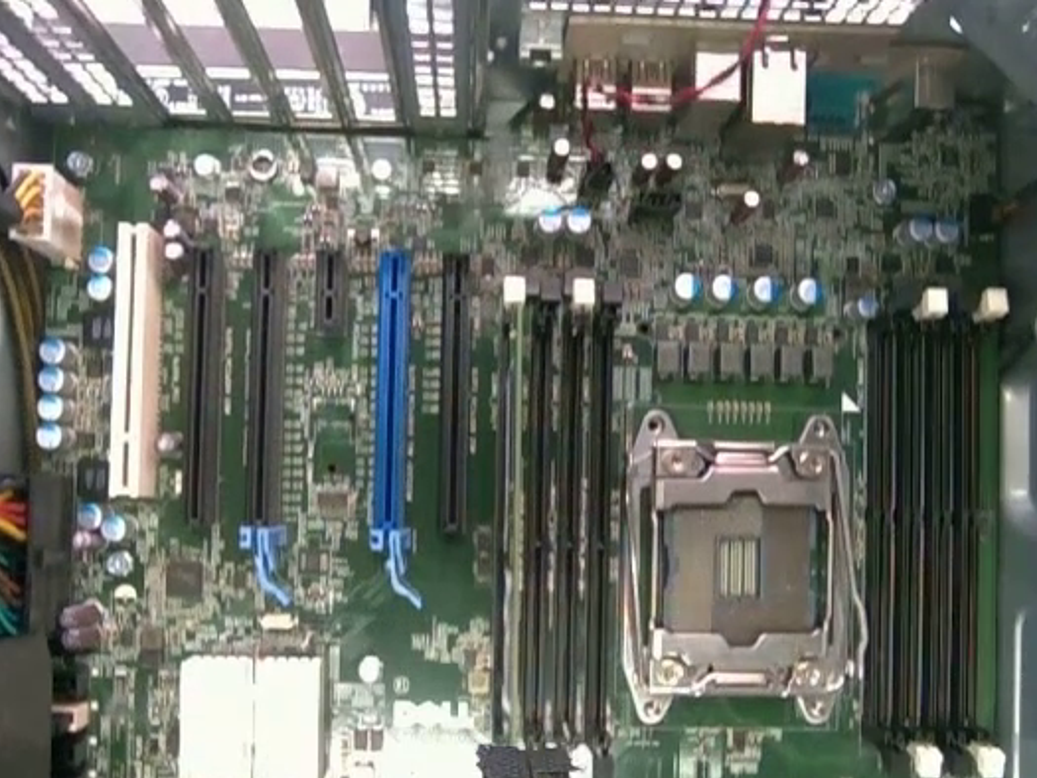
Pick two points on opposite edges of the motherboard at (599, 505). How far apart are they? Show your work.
True span ≈ 30.5 cm
Opposite edges: (77, 516), (993, 497)
Apparent span = √((993 − 77)² + (516 − 497)²) = 916 px
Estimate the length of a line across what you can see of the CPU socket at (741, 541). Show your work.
True span ≈ 8.3 cm
Opposite edges: (740, 695), (743, 442)
Apparent span = √((743 − 740)² + (695 − 442)²) = 253 px
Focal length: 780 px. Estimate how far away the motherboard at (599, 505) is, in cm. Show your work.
Depth = focal length × true span / apparent span = 780 × 30.5 / 916 = 26.0 cm
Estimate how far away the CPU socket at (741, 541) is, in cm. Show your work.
Depth = focal length × true span / apparent span = 780 × 8.3 / 253 = 25.6 cm
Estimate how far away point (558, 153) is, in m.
0.250
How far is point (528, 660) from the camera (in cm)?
25.5
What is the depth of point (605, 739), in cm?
25.1
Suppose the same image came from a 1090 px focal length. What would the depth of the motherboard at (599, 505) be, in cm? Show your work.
Depth = focal length × true span / apparent span = 1090 × 30.5 / 916 = 36.3 cm
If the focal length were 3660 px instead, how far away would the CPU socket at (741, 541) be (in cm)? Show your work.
Depth = focal length × true span / apparent span = 3660 × 8.3 / 253 = 120.1 cm
